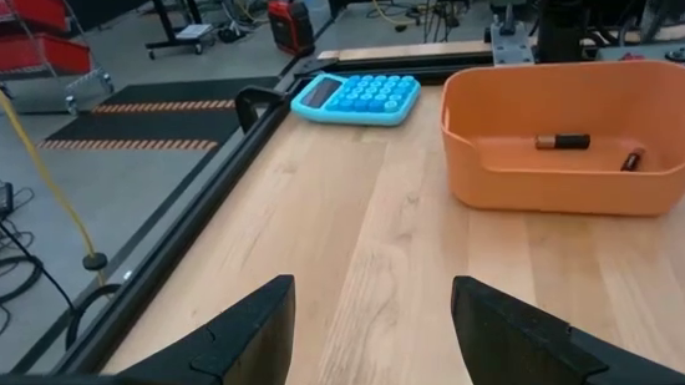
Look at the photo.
[request] Is the orange tray at 622,101 beyond where the jaws end up after a 200 mm advance along their pointing direction? Reply YES or NO.
[reply] YES.
[request] Is the orange tray at 622,101 to your left, gripper-wise? Reply YES or NO.
[reply] NO.
[request] Tell me the up/down offset of the orange tray at 622,101 relative to the end effector's line of sight in the wrist image. Use mm. Tell me briefly.
[reply] 34 mm up relative to the gripper axis.
